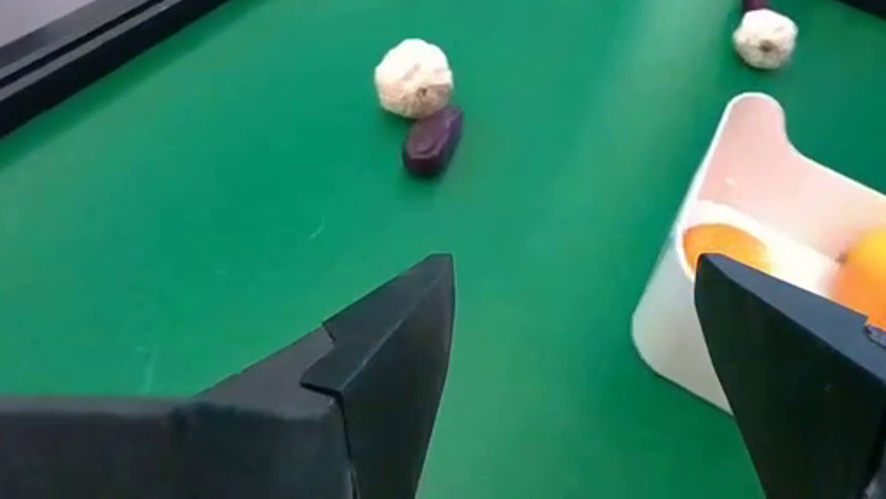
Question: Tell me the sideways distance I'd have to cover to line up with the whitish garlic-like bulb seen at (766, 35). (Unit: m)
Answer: About 0.173 meters to the right, I think.

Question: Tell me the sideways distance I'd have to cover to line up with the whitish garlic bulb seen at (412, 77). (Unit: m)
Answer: About 0.075 meters to the left, I think.

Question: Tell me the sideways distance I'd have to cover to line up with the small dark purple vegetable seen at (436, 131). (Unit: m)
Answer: About 0.060 meters to the left, I think.

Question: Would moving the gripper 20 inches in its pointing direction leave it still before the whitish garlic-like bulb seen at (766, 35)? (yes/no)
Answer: no

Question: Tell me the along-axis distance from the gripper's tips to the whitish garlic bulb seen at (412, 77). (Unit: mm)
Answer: That'd be 227 millimeters.

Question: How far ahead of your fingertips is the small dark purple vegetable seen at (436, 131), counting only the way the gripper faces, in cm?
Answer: Still 21.2 centimeters.

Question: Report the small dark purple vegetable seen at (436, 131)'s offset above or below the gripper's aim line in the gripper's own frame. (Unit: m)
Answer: It's 0.022 meters down.

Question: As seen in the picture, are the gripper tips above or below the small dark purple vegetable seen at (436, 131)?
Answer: In the picture, the gripper tips are below the small dark purple vegetable seen at (436, 131).

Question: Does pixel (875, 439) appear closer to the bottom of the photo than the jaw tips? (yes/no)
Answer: Yes.

